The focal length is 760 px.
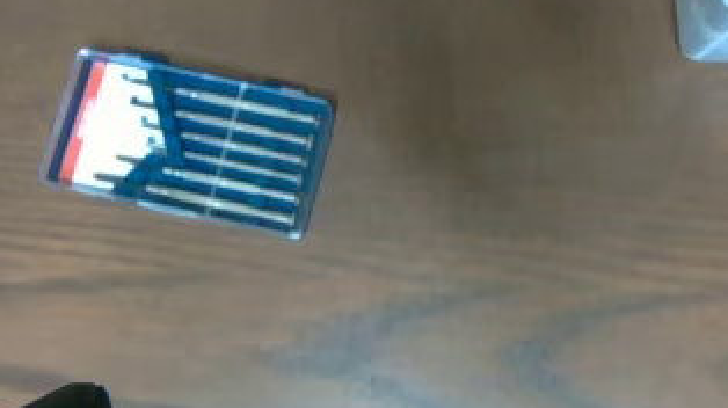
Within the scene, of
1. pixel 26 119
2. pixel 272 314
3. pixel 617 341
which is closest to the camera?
pixel 617 341

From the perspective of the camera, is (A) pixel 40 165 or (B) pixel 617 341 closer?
(B) pixel 617 341

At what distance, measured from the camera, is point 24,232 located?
401 millimetres

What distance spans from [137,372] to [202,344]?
33 millimetres

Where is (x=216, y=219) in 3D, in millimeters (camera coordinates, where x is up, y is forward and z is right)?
(-7, 389, -70)

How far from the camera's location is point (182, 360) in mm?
383

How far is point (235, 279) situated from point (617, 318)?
7.41 inches

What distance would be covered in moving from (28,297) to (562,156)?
270mm

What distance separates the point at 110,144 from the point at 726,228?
31.2 cm

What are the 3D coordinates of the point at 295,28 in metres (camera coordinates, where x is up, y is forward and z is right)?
(0.091, 0.398, -0.034)

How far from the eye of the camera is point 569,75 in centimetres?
37.7

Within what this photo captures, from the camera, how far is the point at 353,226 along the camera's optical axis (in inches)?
14.99

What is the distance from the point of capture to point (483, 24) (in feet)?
1.268

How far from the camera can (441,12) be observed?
390 millimetres

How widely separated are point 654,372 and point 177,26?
298mm

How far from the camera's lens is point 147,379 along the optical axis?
384 millimetres

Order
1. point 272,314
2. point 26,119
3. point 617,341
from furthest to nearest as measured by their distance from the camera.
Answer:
point 26,119 → point 272,314 → point 617,341

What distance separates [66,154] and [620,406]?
300 mm

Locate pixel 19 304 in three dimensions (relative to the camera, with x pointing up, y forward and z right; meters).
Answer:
(-0.048, 0.396, -0.163)

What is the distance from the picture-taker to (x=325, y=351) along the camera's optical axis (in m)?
0.375

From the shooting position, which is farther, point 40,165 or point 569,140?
point 40,165

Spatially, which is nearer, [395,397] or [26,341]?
[395,397]

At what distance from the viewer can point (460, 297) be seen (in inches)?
14.55
